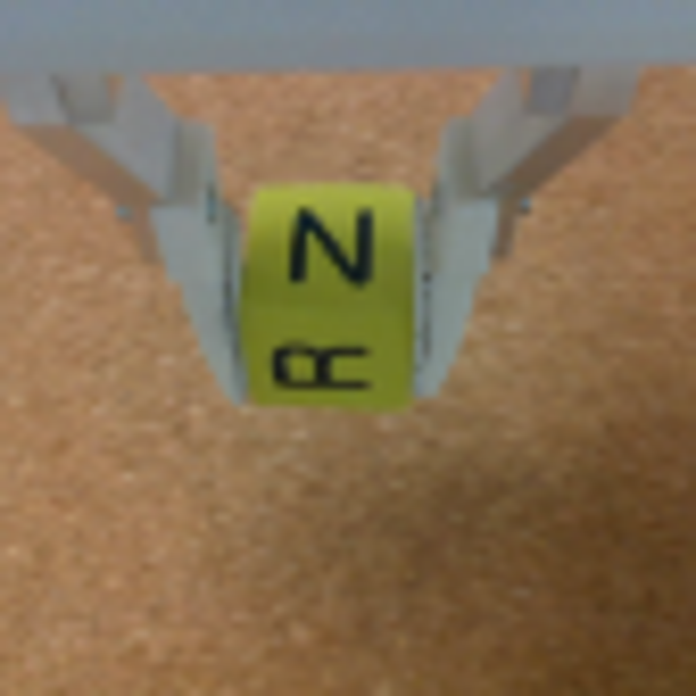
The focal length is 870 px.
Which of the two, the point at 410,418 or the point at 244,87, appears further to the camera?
the point at 244,87

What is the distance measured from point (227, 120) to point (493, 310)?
0.15m

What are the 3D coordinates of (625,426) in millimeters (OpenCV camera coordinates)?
(93, 27, 303)

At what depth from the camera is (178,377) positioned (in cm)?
32.4

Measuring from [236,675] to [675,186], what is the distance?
0.24 meters

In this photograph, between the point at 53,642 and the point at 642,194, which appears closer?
the point at 53,642

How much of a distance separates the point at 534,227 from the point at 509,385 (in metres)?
0.07

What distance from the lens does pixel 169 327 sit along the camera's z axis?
0.34m

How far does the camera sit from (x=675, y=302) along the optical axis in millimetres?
322

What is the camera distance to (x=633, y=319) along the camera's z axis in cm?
32.3

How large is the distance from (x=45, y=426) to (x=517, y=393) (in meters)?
0.17

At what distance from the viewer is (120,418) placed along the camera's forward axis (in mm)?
317

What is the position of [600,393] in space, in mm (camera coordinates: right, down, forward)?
(87, 16, 310)

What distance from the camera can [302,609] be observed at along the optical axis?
0.921 ft

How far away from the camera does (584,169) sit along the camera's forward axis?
35.9cm

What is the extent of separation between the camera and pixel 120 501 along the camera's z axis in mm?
301

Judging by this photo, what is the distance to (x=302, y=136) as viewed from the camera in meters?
0.38

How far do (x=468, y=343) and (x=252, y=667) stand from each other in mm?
135

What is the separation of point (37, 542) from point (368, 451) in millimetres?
116

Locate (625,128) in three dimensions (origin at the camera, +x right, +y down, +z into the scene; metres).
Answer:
(0.113, -0.093, 0.368)

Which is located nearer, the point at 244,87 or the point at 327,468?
the point at 327,468
